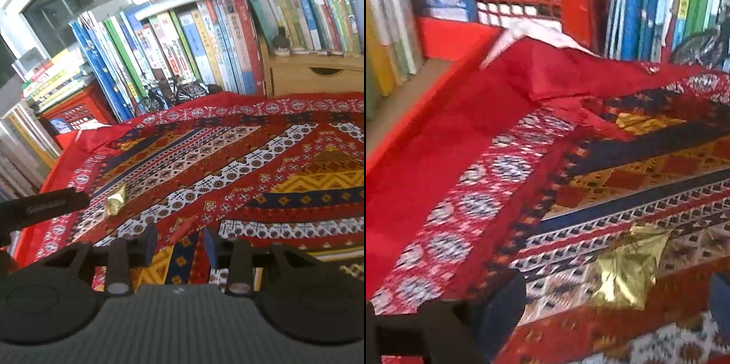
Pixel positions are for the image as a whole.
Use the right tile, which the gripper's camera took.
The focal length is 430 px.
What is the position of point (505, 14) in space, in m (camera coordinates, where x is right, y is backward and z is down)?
(-0.050, -0.440, -0.178)

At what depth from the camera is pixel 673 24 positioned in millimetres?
393

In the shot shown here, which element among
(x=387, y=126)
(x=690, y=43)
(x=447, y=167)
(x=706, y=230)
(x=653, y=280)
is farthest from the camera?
(x=387, y=126)

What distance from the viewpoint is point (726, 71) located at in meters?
0.40

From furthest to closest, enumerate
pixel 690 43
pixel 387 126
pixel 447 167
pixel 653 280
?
pixel 387 126 > pixel 690 43 > pixel 447 167 > pixel 653 280

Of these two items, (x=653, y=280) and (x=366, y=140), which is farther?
(x=366, y=140)

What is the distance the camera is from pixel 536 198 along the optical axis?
0.33 meters

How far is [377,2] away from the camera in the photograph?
0.40 meters

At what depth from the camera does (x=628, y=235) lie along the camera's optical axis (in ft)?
0.97

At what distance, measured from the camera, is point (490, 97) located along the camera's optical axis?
378 millimetres

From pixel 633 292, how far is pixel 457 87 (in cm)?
24.0

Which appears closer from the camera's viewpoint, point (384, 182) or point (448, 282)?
point (448, 282)

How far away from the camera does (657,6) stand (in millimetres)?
385

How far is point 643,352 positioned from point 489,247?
0.13 meters

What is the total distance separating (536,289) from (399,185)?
133 mm

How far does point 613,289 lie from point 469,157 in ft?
0.50

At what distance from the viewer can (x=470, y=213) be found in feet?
1.04

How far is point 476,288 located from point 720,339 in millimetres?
166

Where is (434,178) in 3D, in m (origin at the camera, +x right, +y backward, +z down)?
(-0.088, -0.328, -0.003)

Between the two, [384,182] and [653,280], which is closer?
[653,280]

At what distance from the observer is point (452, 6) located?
0.47 meters

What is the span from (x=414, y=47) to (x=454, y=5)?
0.219ft

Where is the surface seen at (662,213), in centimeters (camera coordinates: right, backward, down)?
(8.5, -31.5, 2.4)
